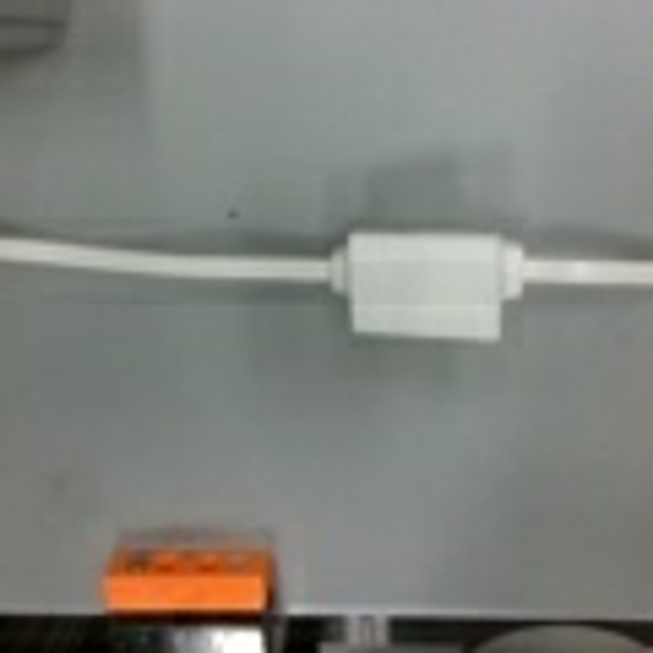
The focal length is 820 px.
Farther one, pixel (144, 595) or pixel (214, 73)? Answer: I think pixel (144, 595).
how about the orange block at (187, 574), is it farther than 40 centimeters from the camera
Yes or no? Answer: no
Camera distance of pixel (557, 340)? Answer: Roughly 26.8 centimeters from the viewpoint.
Does the gap between the lens and pixel (35, 236) exceed 13 centimeters? Yes or no? Answer: yes
Would you say pixel (133, 334) lies more than 50 centimeters from where the camera is? Yes or no? Answer: no
Can you measure pixel (214, 73) to the orange block at (187, 574)? Answer: I'd say 16.6 centimeters.
Please tell me the depth of pixel (541, 399) as seen from the camera. Answer: Depth: 27.4 centimeters.
